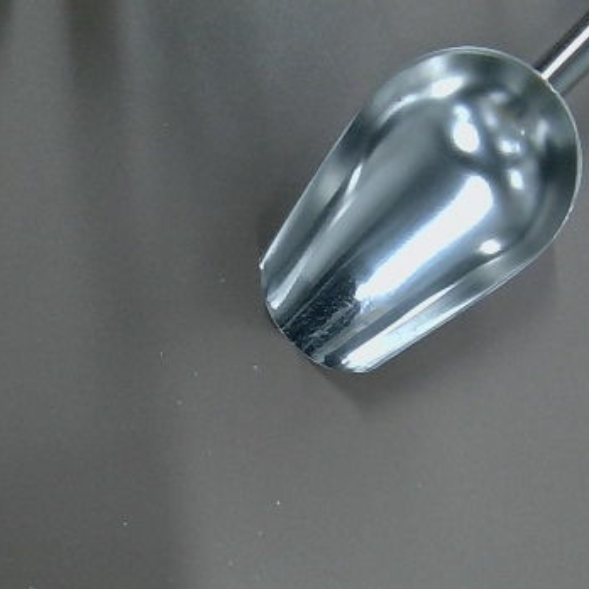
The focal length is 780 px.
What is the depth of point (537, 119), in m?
0.329
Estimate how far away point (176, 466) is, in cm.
36.0
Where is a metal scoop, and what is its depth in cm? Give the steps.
Pixel: (427, 203)
Endpoints: (381, 89), (552, 241)
Size in pixels = sqrt((552 - 381)**2 + (241 - 89)**2) = 229 px
Actual size ~ 9.6 cm
Depth = focal length * actual size / size in pixels = 780 * 9.6 / 229 = 32.7 cm
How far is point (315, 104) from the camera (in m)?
0.366
